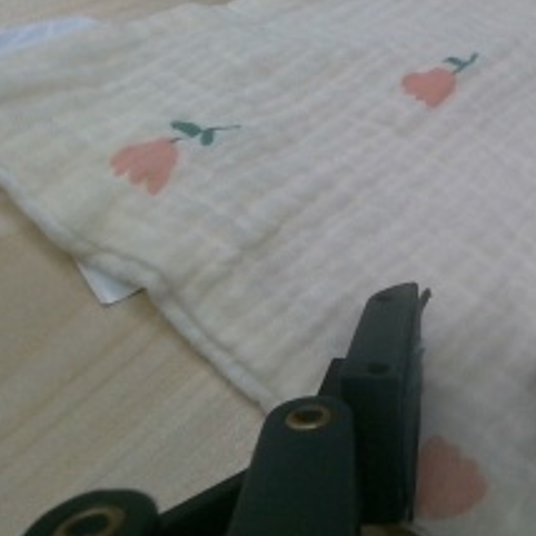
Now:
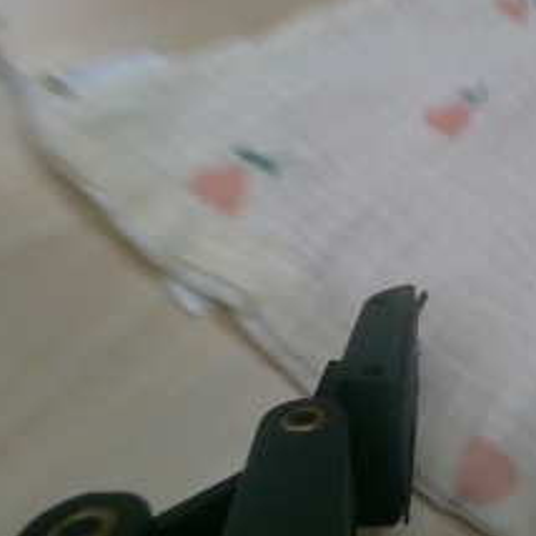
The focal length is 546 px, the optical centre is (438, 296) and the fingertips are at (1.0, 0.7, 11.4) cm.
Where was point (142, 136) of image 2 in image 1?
[59, 106]
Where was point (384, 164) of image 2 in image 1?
[349, 134]
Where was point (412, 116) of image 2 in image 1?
[385, 83]
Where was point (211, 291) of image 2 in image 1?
[126, 273]
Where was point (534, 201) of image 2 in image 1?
[530, 175]
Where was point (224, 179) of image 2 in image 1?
[153, 152]
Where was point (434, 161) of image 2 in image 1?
[409, 131]
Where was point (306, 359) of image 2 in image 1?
[234, 347]
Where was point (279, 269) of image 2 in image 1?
[209, 247]
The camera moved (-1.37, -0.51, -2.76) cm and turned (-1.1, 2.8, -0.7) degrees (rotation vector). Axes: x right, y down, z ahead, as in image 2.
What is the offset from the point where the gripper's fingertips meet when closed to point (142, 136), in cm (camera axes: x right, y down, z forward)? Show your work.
In image 1: (59, 106)
Lens distortion: small
Corrected for the turn = (59, 106) rotated by (1.1, -2.8, 0.7) degrees = (18, 82)
Shift in x = 18 - 142 = -124 px
Pixels from centre = 18 - 438 = -420 px
Depth = (focal length * move right - pixels from centre * move ahead) / shift = (546 * (-1.37) - (-420) * (-2.76)) / (-124) = (-748.02 - 1159.2) / (-124) = -1907.22 / (-124) = 15.4 cm
Right of the camera = (x - centre x) * depth / focal length = (142 - 438) * 15.4 / 546 = -8.3 cm
Down from the camera = (y - centre y) * depth / focal length = (136 - 296) * 15.4 / 546 = -4.5 cm
Offset = (right, down, depth) - fingertips = (-8.3, -4.5, 15.4) - (1.0, 0.7, 11.4) = (-9.3, -5.2, 4.0) cm
Would the fingertips close on that exact spot? no
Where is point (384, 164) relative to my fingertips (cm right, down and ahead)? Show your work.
In image 1: (349, 134)
Lens distortion: small
Corrected for the turn = (349, 134) rotated by (1.1, -2.8, 0.7) degrees = (323, 120)
Shift in x = 323 - 384 = -61 px
Pixels from centre = 323 - 438 = -115 px
Depth = (focal length * move right - pixels from centre * move ahead) / shift = (546 * (-1.37) - (-115) * (-2.76)) / (-61) = (-748.02 - 317.4) / (-61) = -1065.42 / (-61) = 17.5 cm
Right of the camera = (x - centre x) * depth / focal length = (384 - 438) * 17.5 / 546 = -1.7 cm
Down from the camera = (y - centre y) * depth / focal length = (164 - 296) * 17.5 / 546 = -4.2 cm
Offset = (right, down, depth) - fingertips = (-1.7, -4.2, 17.5) - (1.0, 0.7, 11.4) = (-2.7, -4.9, 6.1) cm
Would the fingertips close on that exact spot? no
